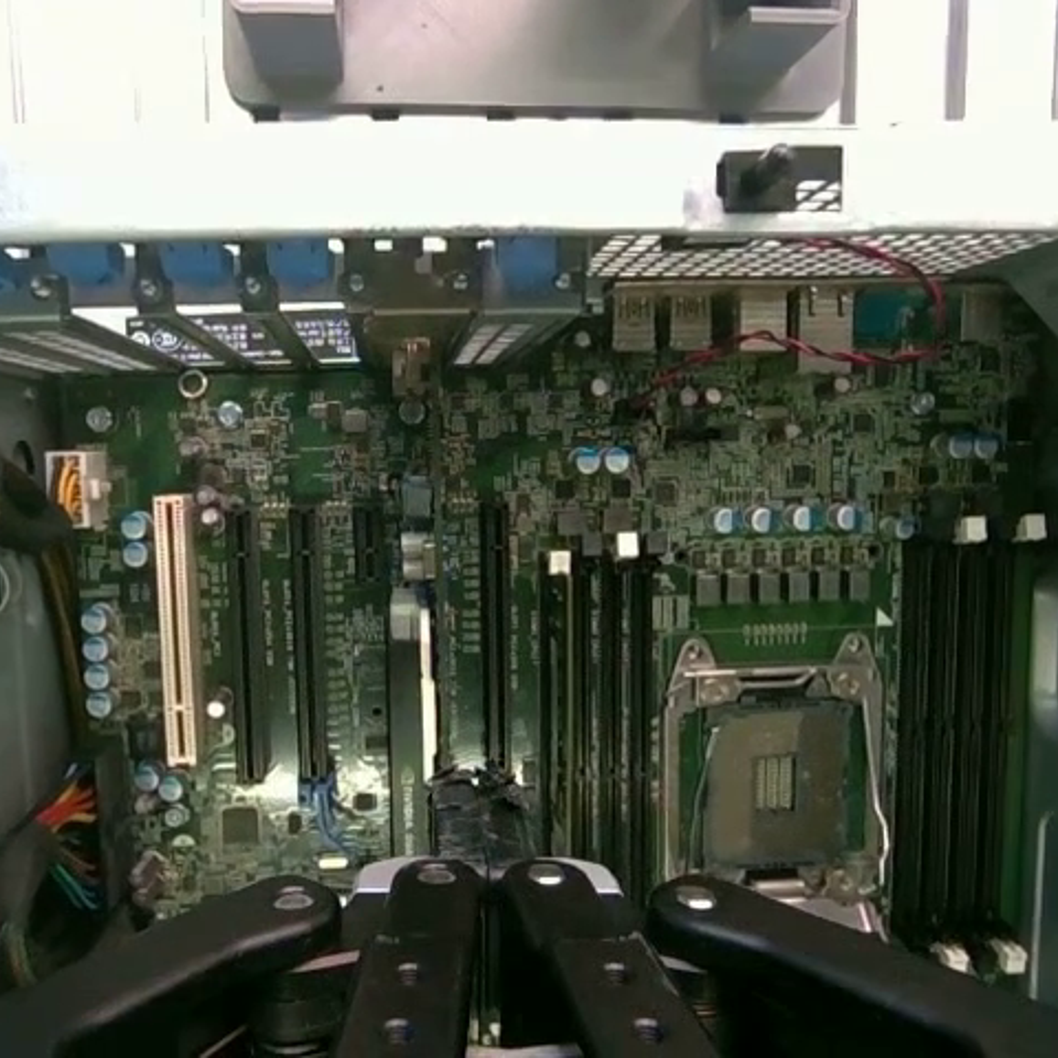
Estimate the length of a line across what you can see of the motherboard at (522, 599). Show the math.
Real span ≈ 30.7 cm
Edges: (82, 583), (1000, 618)
Apparent span = √((1000 − 82)² + (618 − 583)²) = 919 px
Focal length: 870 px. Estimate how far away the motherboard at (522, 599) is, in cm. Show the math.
Distance = focal length × real span ÷ apparent span = 870 × 30.7 ÷ 919 = 29.1 cm
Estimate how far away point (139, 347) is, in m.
0.221
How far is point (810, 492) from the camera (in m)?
0.290
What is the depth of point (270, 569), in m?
0.283
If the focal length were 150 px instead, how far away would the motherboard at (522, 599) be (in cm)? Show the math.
Distance = focal length × real span ÷ apparent span = 150 × 30.7 ÷ 919 = 5.0 cm
